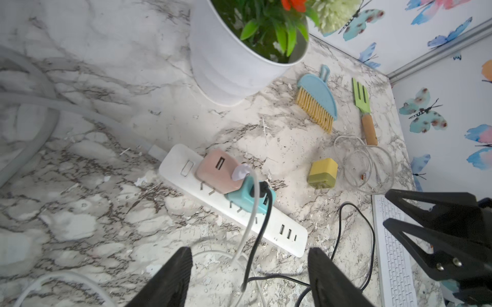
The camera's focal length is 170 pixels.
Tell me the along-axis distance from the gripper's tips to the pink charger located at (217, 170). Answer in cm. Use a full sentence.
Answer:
For the fingertips to be even with the pink charger located at (217, 170), the arm must advance 7.7 cm.
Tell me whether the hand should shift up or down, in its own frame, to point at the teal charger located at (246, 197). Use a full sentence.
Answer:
To aim directly at the teal charger located at (246, 197), the end effector must shift, in its own frame, down.
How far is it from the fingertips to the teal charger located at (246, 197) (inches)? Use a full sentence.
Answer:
The Euclidean distance from the gripper fingertips to the teal charger located at (246, 197) is 3.1 in.
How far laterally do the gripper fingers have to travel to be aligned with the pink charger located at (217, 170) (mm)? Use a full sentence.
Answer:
Laterally, the pink charger located at (217, 170) lies away from the gripper tips by 29 mm to the left.
